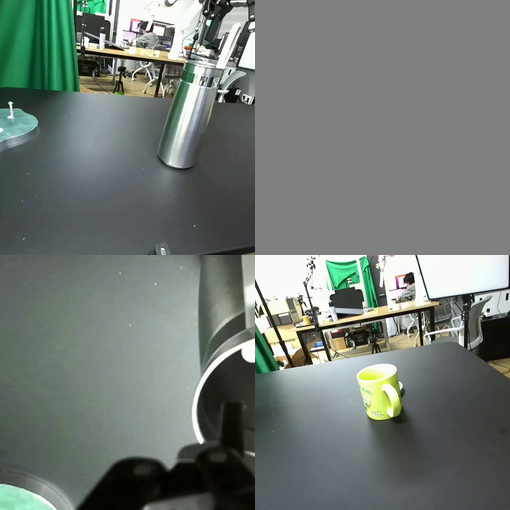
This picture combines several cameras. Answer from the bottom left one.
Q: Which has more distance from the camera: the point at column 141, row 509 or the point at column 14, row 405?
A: point at column 14, row 405
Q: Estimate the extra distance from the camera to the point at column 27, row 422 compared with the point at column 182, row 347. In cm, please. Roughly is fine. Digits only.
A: 8
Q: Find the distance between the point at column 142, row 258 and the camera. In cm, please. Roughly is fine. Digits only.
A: 42
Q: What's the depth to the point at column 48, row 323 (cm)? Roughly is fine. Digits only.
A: 47
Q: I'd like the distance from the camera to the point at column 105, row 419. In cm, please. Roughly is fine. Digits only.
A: 52
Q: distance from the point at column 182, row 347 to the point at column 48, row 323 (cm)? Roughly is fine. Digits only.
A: 12
